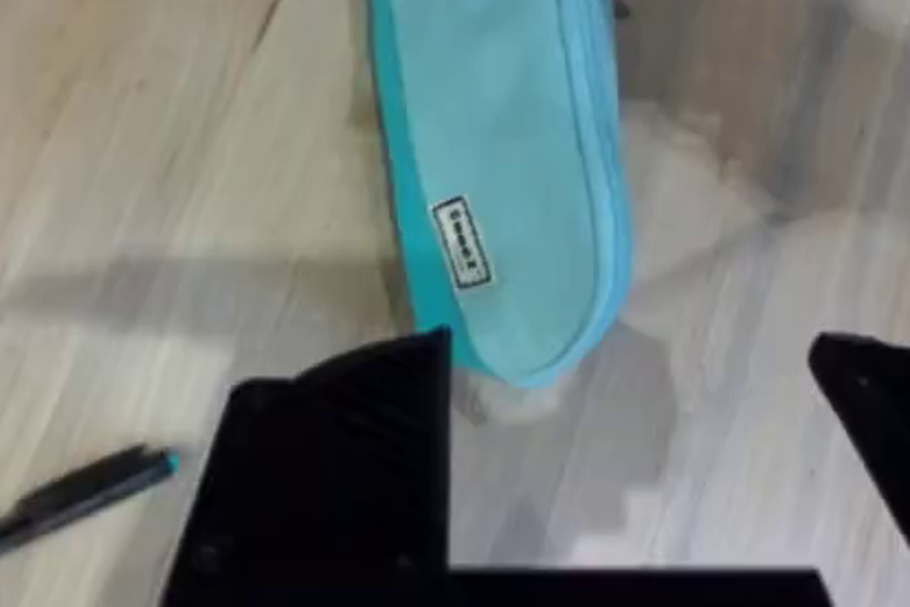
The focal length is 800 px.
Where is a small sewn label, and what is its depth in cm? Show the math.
Pixel: (471, 271)
Edges: (446, 203), (477, 287)
Size in pixels = √((477 - 446)² + (287 - 203)²) = 90 px
Actual size ≈ 3.4 cm
Depth = focal length · actual size / size in pixels = 800 · 3.4 / 90 = 30.2 cm
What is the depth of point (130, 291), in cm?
30.8
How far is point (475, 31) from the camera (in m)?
0.281
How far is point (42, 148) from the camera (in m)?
0.307
